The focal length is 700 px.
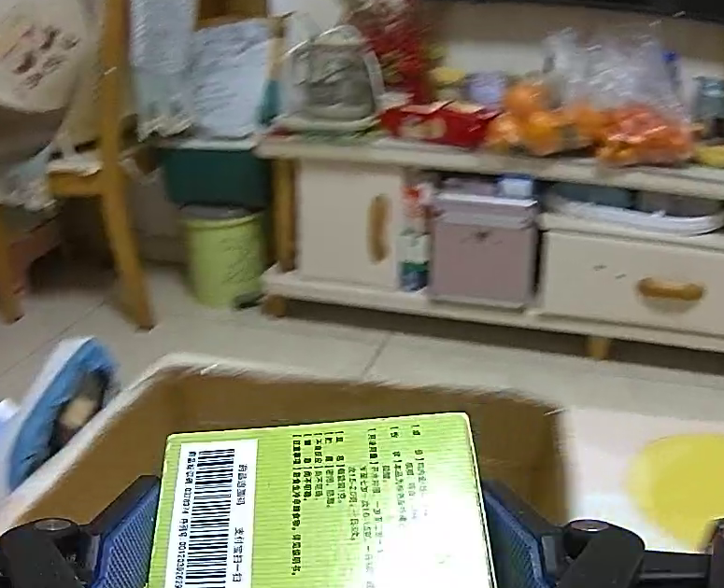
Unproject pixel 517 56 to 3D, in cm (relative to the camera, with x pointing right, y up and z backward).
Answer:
(34.9, 53.3, -148.5)

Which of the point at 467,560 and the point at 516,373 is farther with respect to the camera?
the point at 516,373

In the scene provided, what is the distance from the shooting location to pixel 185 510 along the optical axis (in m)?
0.125

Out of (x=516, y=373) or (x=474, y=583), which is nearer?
(x=474, y=583)

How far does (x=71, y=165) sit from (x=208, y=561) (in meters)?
1.598

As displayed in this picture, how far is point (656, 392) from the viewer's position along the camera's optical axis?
1.252m

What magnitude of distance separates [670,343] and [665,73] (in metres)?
0.558

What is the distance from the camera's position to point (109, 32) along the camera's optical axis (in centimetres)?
137.5

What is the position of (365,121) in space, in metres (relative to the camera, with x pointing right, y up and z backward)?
(0.011, 0.387, -1.547)

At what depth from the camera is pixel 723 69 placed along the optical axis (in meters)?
1.366

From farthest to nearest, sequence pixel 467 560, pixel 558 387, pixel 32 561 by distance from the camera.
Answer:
pixel 558 387, pixel 467 560, pixel 32 561

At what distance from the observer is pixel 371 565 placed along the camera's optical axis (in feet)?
0.373

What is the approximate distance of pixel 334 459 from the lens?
0.130m

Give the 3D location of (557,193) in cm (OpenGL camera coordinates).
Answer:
(39.0, 20.3, -135.9)

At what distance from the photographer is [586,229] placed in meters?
1.272

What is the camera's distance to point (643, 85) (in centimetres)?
132.8

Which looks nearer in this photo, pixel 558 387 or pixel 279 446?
pixel 279 446

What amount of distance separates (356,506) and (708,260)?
127.4 centimetres

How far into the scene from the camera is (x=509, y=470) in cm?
36.9

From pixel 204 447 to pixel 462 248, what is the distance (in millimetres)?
1251

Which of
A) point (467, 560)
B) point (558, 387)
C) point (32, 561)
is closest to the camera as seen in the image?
point (32, 561)

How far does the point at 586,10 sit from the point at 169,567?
1.558 metres

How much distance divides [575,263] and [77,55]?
113.7 centimetres
